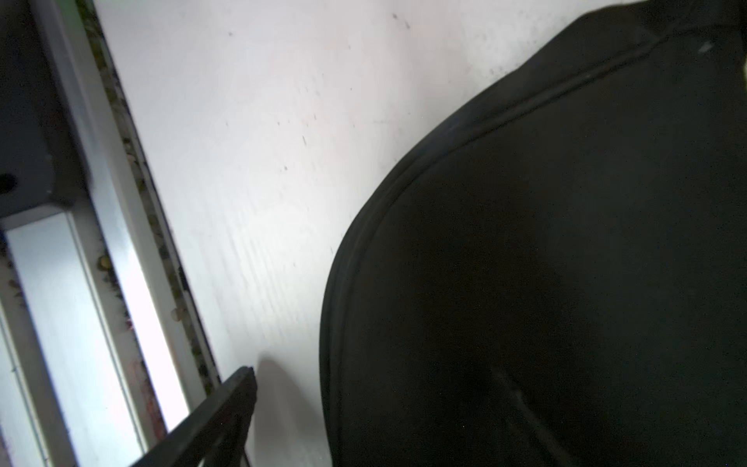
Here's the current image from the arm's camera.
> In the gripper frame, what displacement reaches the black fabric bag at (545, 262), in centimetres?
Go 6.5 centimetres right, 3.4 centimetres up and 2.1 centimetres forward.
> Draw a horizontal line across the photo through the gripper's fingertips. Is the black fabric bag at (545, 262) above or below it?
The black fabric bag at (545, 262) appears above the gripper's fingertips in the photo.
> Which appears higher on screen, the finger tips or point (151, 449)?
The finger tips are higher in the image.
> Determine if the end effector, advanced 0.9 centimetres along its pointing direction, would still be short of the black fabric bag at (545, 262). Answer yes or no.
Yes.
